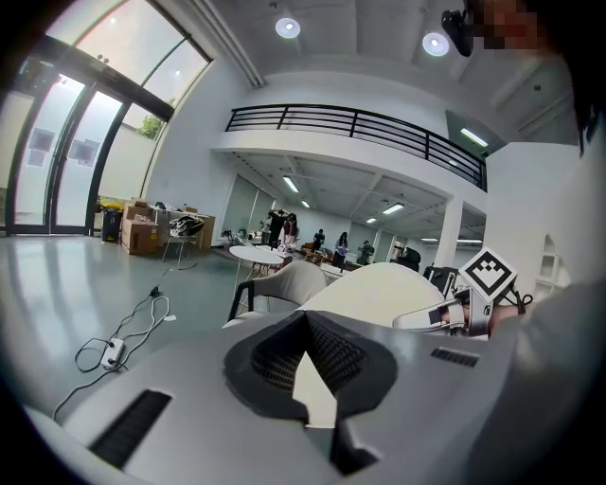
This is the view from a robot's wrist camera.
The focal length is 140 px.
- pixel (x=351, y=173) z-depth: 305 centimetres.
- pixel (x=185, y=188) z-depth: 259 centimetres.
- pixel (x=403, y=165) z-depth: 192 centimetres.
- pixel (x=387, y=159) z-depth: 198 centimetres.
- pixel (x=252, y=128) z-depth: 277 centimetres.
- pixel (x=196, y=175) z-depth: 276 centimetres.
